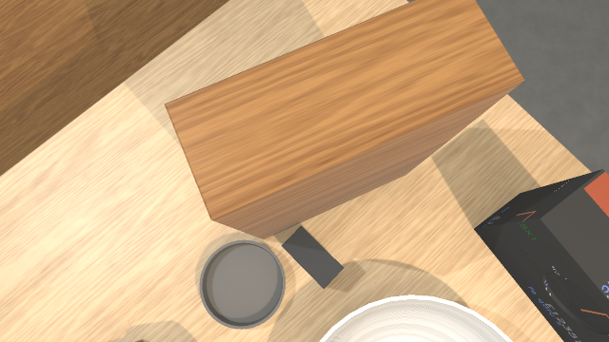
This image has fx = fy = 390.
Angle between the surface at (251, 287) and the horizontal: 0°
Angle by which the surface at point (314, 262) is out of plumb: 90°
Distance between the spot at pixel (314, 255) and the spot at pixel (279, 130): 7 inches
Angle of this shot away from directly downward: 12°
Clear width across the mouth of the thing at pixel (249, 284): 3 inches
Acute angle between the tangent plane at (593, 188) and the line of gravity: 90°
